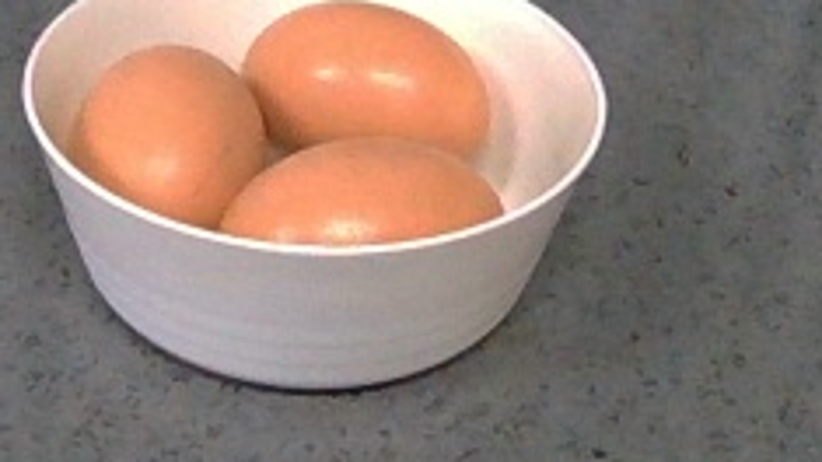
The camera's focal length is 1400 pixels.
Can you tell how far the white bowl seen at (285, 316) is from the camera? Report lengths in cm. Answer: About 24.9 centimeters
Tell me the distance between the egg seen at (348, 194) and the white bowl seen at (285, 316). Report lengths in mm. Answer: About 25 millimeters
